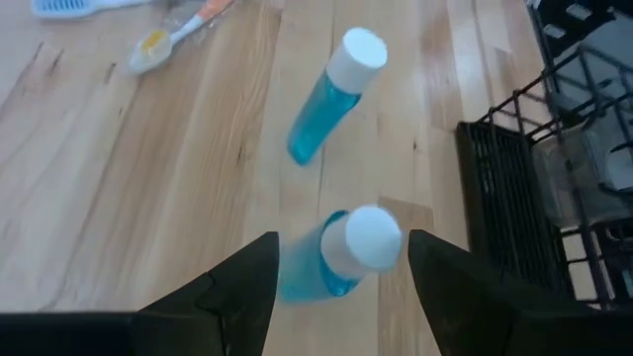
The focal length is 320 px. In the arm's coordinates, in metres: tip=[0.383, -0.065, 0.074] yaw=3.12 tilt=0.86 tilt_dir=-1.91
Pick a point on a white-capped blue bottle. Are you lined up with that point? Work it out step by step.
White-capped blue bottle: pixel (341, 259)
Spot straight below the gripper: (348, 237)
Error right in the picture ≈ -0.002 m
Error up in the picture ≈ -0.007 m
Picture right, in the arm's axes = (cos(yaw), sin(yaw)) = (cos(3.12), sin(3.12)) = (-1.000, 0.022)
Picture up, in the arm's axes = (-sin(yaw), cos(yaw)) = (-0.022, -1.000)
Move = error right * picture right + error up * picture up = -0.002 * (-1.000, 0.022) + (-0.007) * (-0.022, -1.000) = (0.002, 0.007) m
Goal = tip + move = (0.383, -0.065) + (0.002, 0.007) = (0.385, -0.058) m
Distance to move = sqrt(0.002^2 + 0.007^2) = 0.007 m
Lined up (within 0.02 m)? 0.007 < 0.02, so yes
